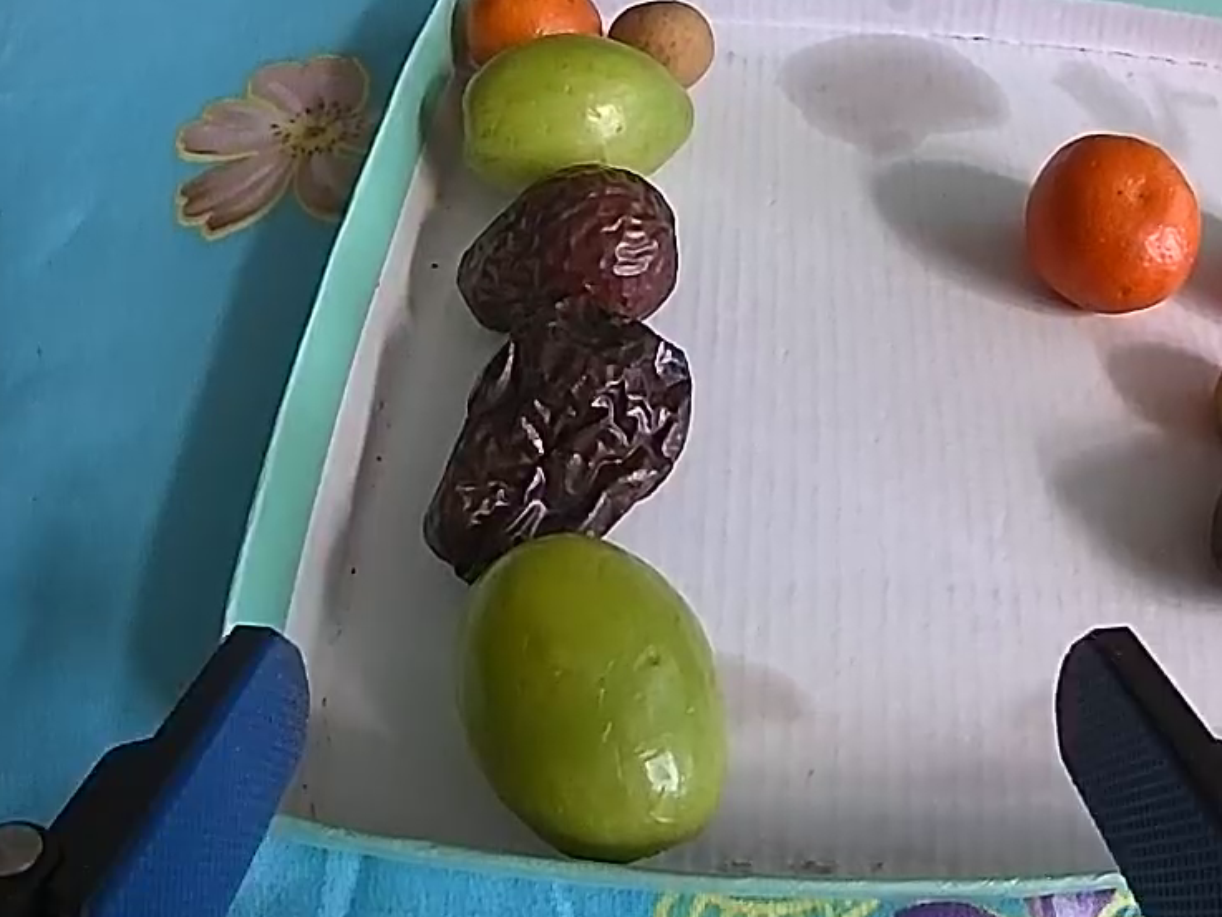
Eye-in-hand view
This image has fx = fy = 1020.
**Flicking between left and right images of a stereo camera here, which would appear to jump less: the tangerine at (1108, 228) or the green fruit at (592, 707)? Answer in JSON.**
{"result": "the tangerine"}

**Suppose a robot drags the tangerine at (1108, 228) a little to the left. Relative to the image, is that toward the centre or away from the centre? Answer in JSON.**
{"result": "toward the centre"}

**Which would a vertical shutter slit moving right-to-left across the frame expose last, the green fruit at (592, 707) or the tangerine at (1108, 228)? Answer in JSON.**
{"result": "the green fruit"}

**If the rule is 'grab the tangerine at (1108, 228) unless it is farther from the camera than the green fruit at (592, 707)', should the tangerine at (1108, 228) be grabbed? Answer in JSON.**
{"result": "no"}

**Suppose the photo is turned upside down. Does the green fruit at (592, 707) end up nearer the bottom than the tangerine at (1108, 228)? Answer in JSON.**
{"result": "no"}

